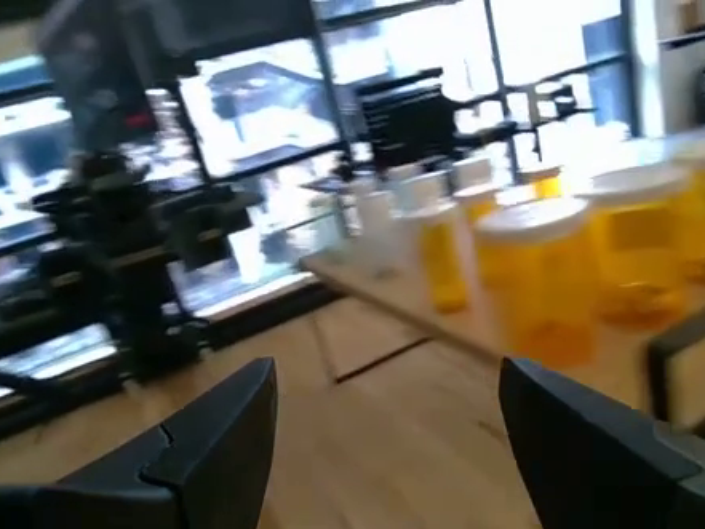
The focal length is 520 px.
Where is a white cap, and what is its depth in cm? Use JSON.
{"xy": [537, 221], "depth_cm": 20.4}
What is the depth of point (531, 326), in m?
0.23
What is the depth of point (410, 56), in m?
3.70
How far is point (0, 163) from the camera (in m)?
3.11
